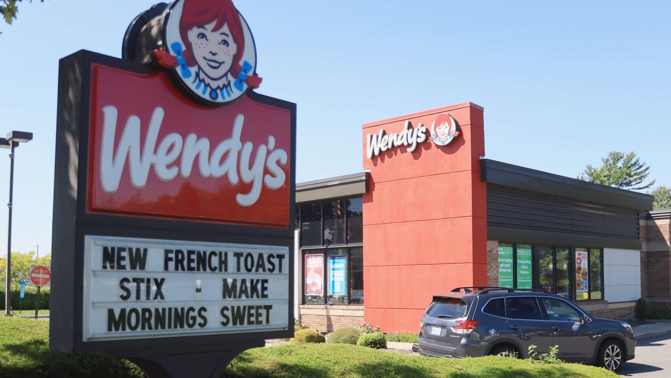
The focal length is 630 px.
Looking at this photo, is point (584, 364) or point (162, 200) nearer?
point (162, 200)

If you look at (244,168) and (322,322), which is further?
(322,322)

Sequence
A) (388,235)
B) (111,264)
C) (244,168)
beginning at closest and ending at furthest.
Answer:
(111,264)
(244,168)
(388,235)

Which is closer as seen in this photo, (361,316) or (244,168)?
(244,168)

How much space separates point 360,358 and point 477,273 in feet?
32.1

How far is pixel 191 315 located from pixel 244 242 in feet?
3.72

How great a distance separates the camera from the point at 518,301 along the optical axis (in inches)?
530

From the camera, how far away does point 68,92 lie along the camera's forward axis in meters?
6.48

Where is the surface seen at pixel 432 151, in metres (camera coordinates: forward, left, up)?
(20.86, -3.21, 1.23)

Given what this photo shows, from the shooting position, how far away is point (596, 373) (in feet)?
34.8

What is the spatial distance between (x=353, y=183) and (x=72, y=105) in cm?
1689

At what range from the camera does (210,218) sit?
24.2 ft

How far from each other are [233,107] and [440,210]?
538 inches

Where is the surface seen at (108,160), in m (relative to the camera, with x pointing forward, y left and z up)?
(6.44, 2.33, 0.29)

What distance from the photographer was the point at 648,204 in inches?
1159

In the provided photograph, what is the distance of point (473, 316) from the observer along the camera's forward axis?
1284cm

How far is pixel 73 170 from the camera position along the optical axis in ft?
20.6

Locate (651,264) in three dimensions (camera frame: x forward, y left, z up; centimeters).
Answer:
(3089, -1550, -369)

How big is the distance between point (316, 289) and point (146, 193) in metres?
18.2

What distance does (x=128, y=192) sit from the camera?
6.60m

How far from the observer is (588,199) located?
82.1ft

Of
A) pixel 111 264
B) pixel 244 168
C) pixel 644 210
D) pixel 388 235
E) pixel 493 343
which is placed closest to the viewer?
pixel 111 264

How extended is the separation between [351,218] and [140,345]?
17.3m
